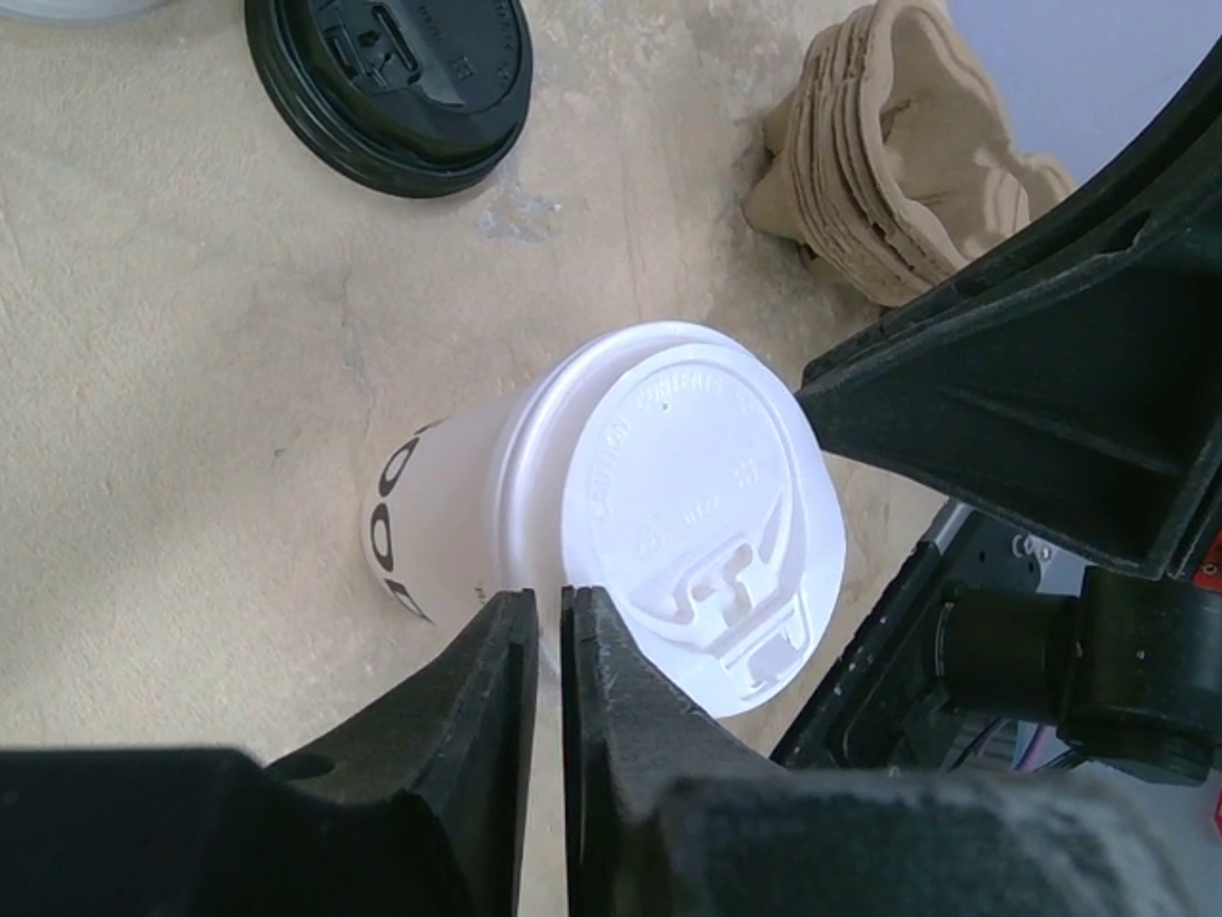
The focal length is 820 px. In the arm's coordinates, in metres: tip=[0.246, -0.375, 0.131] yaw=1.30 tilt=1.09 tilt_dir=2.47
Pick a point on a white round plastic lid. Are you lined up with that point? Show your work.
White round plastic lid: pixel (703, 530)
Spot straight below the gripper: (328, 589)
Gap right in the image ≈ 0.037 m
Gap up in the image ≈ 0.015 m
Image right, in the arm's axes = (cos(yaw), sin(yaw)) = (cos(1.30), sin(1.30)) = (0.267, 0.964)
Image up, in the arm's axes = (-sin(yaw), cos(yaw)) = (-0.964, 0.267)
Move = gap right · image right + gap up · image up = 0.037 · (0.267, 0.964) + 0.015 · (-0.964, 0.267) = (-0.005, 0.040) m
New position = tip + move = (0.246, -0.375) + (-0.005, 0.040) = (0.241, -0.335) m
Length of the move = √((-0.005)² + 0.040²) = 0.040 m
Lined up (within 0.02 m)? 0.040 ≥ 0.02, so no
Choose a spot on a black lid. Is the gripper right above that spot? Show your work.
Black lid: pixel (394, 77)
Spot straight below the gripper: (328, 589)
Gap right in the image ≈ 0.002 m
Gap up in the image ≈ 0.148 m
Image right, in the arm's axes = (cos(yaw), sin(yaw)) = (cos(1.30), sin(1.30)) = (0.267, 0.964)
Image up, in the arm's axes = (-sin(yaw), cos(yaw)) = (-0.964, 0.267)
Move = gap right · image right + gap up · image up = 0.002 · (0.267, 0.964) + 0.148 · (-0.964, 0.267) = (-0.142, 0.041) m
New position = tip + move = (0.246, -0.375) + (-0.142, 0.041) = (0.104, -0.334) m
Length of the move = √((-0.142)² + 0.041²) = 0.148 m
Lined up (within 0.02 m)? 0.148 ≥ 0.02, so no
